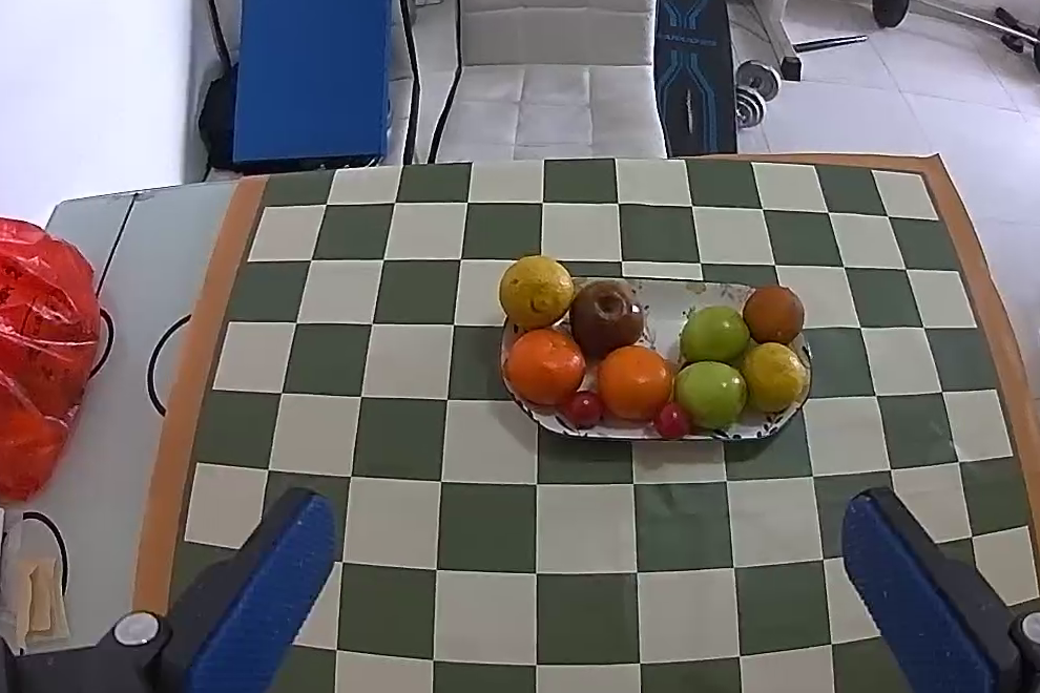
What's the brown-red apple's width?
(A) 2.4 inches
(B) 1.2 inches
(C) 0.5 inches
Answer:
(A) 2.4 inches
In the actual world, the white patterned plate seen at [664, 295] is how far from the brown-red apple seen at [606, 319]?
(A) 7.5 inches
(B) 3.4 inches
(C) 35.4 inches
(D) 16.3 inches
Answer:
(B) 3.4 inches
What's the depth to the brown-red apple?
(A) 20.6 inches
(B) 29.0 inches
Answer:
(A) 20.6 inches
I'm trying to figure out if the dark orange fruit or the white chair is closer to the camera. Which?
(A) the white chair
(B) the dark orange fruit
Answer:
(B) the dark orange fruit
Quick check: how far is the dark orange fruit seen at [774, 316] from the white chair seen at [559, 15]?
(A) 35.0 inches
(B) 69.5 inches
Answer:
(A) 35.0 inches
